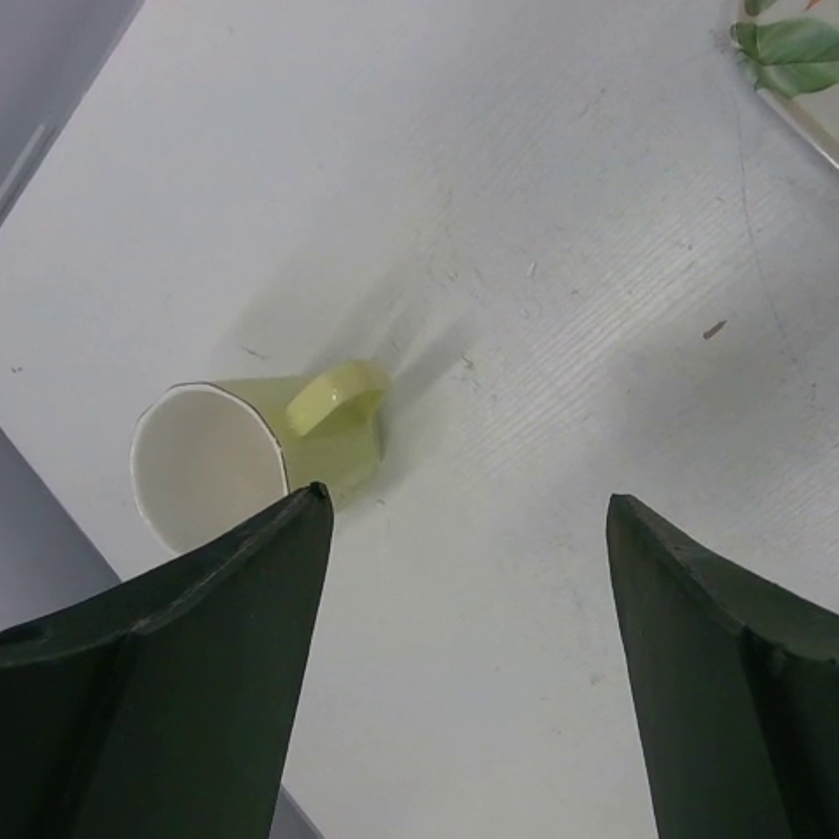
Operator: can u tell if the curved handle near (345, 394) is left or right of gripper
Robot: Going by the photo, left.
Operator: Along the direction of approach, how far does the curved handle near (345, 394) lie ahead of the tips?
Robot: 106 millimeters more.
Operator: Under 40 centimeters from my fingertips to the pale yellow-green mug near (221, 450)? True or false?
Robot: true
